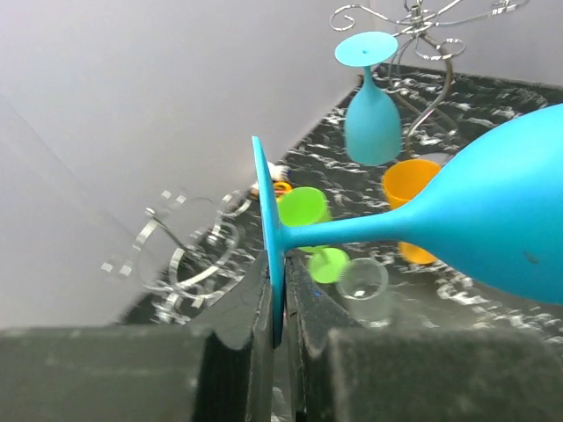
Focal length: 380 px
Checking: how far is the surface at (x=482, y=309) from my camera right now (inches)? 21.6 inches
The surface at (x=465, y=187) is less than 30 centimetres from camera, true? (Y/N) Y
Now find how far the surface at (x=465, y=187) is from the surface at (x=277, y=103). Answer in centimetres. 79.2 centimetres
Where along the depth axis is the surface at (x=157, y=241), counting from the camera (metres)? 0.797 metres
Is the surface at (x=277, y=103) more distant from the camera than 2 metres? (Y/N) N
